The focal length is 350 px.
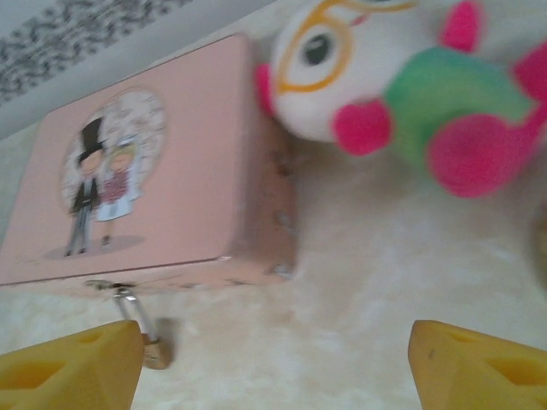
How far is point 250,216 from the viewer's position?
0.677 ft

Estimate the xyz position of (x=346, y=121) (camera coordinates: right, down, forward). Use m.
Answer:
(0.043, -0.049, 0.203)

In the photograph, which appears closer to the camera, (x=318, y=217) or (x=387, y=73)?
(x=387, y=73)

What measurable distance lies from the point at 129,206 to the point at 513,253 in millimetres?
250

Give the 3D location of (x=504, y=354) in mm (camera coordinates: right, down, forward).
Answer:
(48, 31, 71)

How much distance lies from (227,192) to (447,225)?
14.7cm

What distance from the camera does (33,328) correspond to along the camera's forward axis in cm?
36.7

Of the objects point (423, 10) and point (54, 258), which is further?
point (54, 258)

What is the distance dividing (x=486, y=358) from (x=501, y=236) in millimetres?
174

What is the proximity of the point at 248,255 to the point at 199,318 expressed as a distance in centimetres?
11.2

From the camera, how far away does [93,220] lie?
0.253 meters

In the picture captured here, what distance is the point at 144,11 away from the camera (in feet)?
1.339

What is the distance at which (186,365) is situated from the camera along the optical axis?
0.273 meters

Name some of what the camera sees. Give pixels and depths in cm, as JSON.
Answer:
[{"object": "padlock", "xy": [156, 351], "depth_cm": 26.7}]

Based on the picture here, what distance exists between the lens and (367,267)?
241 mm

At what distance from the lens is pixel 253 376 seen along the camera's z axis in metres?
0.247

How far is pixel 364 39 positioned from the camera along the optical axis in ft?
0.701

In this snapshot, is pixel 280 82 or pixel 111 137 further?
pixel 111 137
